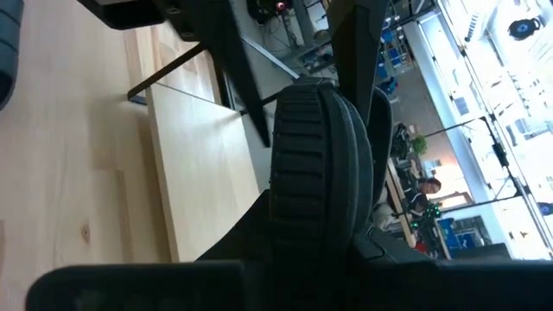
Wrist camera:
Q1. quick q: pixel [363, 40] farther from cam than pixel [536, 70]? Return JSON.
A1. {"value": false}

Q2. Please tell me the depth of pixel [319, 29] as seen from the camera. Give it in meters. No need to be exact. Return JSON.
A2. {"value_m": 3.33}

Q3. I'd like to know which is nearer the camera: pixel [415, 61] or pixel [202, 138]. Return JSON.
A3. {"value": "pixel [202, 138]"}

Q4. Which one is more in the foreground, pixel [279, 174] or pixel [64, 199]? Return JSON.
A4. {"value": "pixel [279, 174]"}

